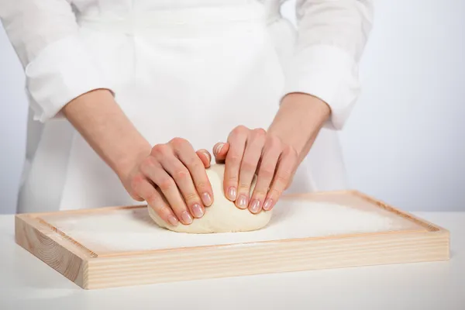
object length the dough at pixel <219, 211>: 0.17 meters
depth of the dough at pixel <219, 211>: 1.73 meters
